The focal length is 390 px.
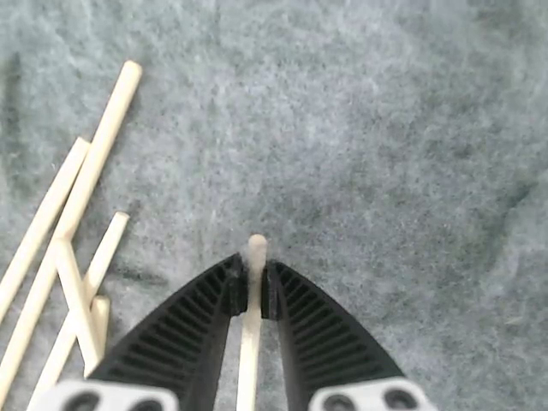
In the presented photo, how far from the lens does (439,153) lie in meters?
0.125

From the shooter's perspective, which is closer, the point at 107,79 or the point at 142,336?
the point at 142,336

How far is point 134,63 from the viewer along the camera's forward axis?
0.412 feet

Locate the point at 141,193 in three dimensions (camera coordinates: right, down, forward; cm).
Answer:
(-4.4, -0.3, 13.4)

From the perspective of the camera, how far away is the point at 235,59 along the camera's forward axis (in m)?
0.126

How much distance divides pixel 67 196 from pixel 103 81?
0.134 feet

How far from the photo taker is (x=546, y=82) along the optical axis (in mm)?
118

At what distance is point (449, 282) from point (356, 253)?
0.032 m

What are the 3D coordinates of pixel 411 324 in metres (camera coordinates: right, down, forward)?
(0.048, 0.042, 0.132)

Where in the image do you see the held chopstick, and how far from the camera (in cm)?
[250,351], 13.3 cm

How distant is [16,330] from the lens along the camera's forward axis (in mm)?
143

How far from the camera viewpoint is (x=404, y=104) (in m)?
0.124

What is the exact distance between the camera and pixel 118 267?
0.450 feet

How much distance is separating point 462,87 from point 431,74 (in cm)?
1.1

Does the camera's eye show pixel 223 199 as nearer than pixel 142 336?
No

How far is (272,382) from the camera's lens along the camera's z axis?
13.7 cm

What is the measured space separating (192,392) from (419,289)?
8.4cm
